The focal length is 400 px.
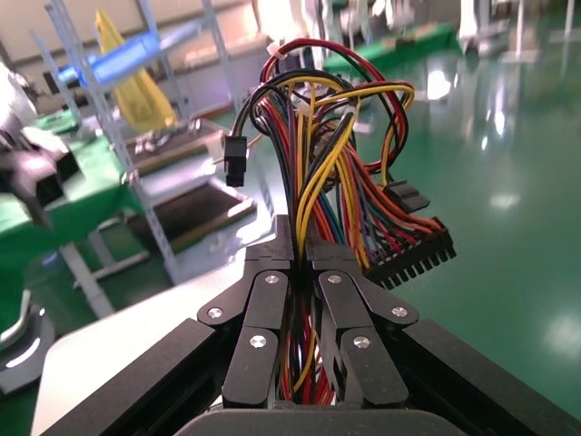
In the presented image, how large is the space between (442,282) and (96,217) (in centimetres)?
153.8

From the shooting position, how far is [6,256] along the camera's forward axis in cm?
123.1

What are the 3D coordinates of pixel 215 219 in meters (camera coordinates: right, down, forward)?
(-0.373, 0.007, 1.944)

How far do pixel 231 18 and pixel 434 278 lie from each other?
18.622 ft

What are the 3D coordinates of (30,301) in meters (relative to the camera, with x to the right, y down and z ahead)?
(-1.339, 0.427, 1.947)

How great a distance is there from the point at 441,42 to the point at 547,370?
336.9 cm

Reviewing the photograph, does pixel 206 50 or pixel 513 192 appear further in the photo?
pixel 206 50

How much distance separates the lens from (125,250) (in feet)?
9.620

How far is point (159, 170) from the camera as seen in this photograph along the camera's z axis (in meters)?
1.694

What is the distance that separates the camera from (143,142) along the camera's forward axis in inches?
79.59

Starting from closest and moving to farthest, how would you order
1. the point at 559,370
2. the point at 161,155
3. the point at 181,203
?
1. the point at 559,370
2. the point at 161,155
3. the point at 181,203

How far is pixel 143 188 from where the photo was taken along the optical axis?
155.0 cm

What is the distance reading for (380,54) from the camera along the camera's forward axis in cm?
353.6

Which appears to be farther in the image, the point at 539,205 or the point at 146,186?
the point at 539,205

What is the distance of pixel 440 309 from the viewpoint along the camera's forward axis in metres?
1.761

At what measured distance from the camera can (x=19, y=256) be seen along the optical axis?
1.248 meters

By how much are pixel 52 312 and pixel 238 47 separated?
5138 millimetres
